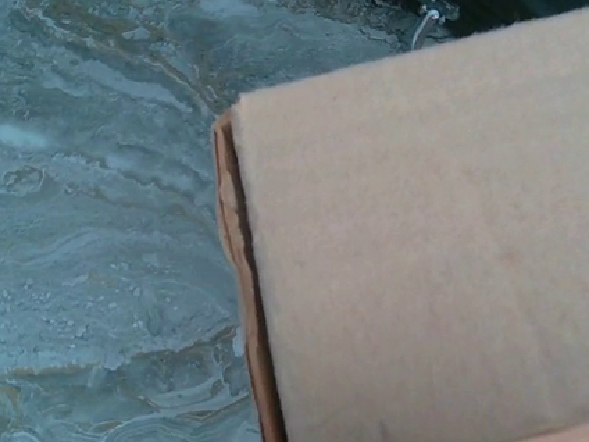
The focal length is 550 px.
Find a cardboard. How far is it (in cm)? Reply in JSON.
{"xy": [485, 231], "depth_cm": 5.0}
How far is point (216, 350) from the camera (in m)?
0.331
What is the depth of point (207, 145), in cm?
34.5
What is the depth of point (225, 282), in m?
0.338
